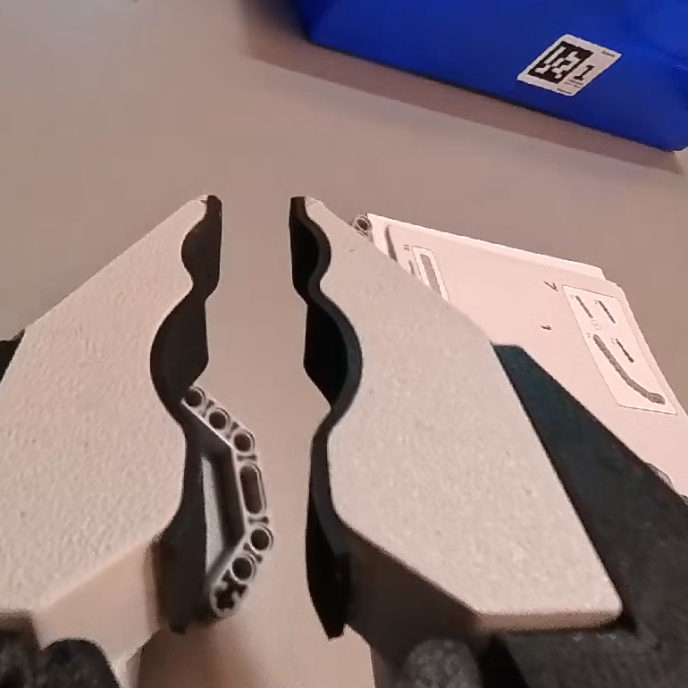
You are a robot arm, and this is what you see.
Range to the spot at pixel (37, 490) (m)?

~0.073 metres

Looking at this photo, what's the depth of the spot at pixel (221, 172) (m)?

~0.224 metres

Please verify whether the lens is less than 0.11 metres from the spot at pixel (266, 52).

nope

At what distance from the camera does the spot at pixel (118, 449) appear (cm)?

~7.8 centimetres

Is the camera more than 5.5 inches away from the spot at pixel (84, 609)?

nope

